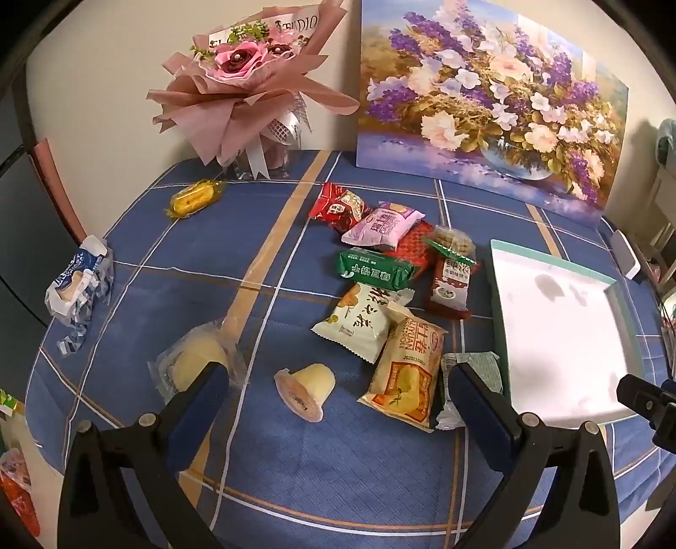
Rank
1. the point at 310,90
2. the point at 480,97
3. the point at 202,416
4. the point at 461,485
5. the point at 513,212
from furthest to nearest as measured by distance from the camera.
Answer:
the point at 513,212 > the point at 480,97 > the point at 310,90 > the point at 461,485 > the point at 202,416

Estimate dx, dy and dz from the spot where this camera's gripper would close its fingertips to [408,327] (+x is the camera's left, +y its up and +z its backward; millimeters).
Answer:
(-59, 4, -75)

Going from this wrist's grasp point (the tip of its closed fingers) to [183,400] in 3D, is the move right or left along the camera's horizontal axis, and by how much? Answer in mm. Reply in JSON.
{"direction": "left", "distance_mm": 52}

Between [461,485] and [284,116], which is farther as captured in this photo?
[284,116]

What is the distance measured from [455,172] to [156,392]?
1.817 feet

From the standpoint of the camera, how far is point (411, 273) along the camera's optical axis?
256 mm

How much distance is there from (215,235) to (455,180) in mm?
422

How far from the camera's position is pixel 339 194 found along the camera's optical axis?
0.31 metres

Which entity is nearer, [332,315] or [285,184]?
[332,315]

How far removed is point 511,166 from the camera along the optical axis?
1.194 ft

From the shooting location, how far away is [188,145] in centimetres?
51.6

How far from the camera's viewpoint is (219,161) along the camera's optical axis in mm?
338

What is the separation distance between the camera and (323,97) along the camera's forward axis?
288 millimetres

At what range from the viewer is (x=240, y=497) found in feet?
0.49

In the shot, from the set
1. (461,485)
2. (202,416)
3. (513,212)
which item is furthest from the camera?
(513,212)

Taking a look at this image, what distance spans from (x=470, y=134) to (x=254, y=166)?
375 mm

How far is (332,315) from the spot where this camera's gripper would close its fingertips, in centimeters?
11.0

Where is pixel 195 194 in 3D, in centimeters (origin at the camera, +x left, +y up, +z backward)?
(22.6, 15.4, -35.1)

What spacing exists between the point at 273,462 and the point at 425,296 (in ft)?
0.73

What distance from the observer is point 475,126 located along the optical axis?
34.0 cm

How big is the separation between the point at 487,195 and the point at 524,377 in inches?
13.51

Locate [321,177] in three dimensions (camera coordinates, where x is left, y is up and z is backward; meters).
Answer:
(0.027, 0.197, -0.425)

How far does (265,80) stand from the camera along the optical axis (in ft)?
0.80

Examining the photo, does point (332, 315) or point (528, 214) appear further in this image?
point (528, 214)

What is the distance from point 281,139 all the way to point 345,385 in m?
0.33

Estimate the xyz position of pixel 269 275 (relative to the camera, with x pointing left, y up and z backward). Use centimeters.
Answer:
(7.7, 1.6, -28.9)

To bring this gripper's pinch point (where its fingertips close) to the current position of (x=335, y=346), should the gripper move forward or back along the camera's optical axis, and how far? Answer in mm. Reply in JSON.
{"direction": "forward", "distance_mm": 106}
